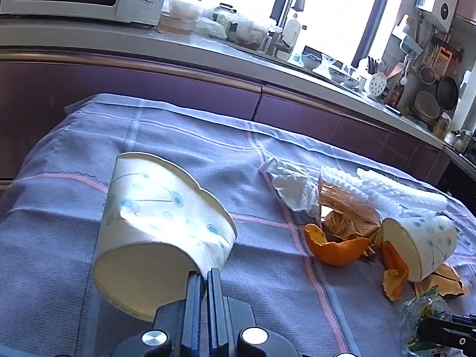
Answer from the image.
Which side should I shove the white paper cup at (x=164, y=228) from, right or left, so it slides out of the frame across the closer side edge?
Right
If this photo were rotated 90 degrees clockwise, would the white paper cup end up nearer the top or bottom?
Top
